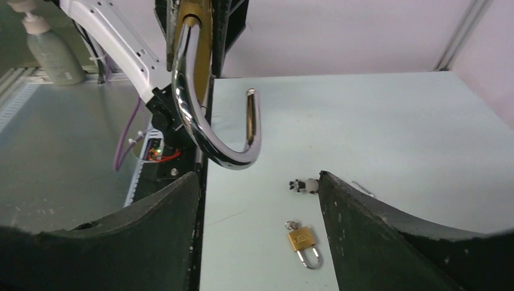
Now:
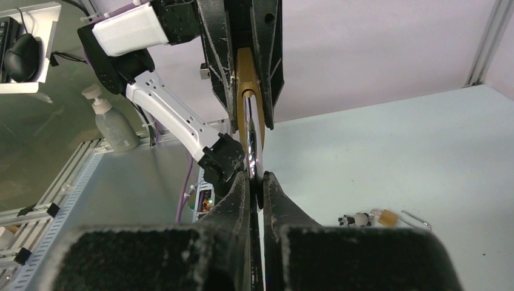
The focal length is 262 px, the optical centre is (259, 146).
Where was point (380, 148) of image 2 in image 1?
[343, 118]
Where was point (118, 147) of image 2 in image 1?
[58, 79]
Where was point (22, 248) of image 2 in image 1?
out of view
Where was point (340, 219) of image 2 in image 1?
[291, 183]
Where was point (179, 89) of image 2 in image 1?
[137, 22]
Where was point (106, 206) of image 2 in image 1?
[37, 143]
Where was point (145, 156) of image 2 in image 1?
[91, 93]
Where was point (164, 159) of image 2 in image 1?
[113, 100]
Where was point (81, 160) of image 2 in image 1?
[10, 88]
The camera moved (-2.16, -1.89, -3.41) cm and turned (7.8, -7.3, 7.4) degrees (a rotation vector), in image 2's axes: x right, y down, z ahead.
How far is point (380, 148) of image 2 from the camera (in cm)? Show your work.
Same point in image 1: (343, 118)
Lens distortion: small
With the camera's turn undone = (343, 118) rotated by (-7.8, 7.3, -7.4) degrees = (378, 140)
Parallax in y = 140 - 148 = -8 px, too small to triangulate
Estimated depth ≈ 63.6 cm
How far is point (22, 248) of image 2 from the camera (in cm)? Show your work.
Same point in image 1: out of view, so can't triangulate
Estimated depth ≈ 56.2 cm
